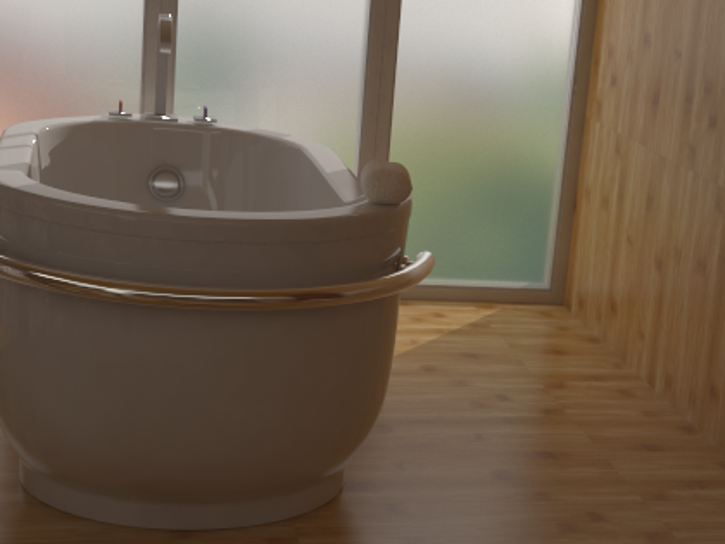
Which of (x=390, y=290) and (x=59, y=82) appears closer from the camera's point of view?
(x=390, y=290)

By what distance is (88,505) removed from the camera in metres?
3.22

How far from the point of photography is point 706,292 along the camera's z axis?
4.03 meters

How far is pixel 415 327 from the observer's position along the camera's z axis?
484 cm

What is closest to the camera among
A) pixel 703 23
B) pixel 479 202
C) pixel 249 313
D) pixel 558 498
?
pixel 249 313

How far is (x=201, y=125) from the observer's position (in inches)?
180

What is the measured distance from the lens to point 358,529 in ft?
10.7

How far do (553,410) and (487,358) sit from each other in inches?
18.5

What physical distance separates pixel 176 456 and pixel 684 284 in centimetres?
173

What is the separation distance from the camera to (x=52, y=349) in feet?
9.89

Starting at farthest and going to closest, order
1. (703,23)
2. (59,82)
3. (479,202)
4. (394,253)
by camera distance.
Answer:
1. (479,202)
2. (59,82)
3. (703,23)
4. (394,253)

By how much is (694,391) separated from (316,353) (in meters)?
1.44

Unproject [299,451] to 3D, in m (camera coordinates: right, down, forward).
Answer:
(-0.13, 0.36, 3.12)

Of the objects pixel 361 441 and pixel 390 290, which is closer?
pixel 390 290

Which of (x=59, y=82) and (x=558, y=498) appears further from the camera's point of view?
(x=59, y=82)

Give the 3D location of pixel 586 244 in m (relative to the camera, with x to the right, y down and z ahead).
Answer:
(0.74, -0.09, 5.04)

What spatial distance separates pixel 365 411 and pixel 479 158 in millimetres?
2058

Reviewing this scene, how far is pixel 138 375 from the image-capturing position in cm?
297

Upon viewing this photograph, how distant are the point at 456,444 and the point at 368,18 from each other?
1.68 meters

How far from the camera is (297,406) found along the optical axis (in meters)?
3.06

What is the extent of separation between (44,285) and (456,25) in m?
2.44

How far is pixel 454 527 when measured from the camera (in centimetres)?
330

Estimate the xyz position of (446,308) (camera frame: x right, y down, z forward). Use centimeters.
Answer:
(28, 12, 509)
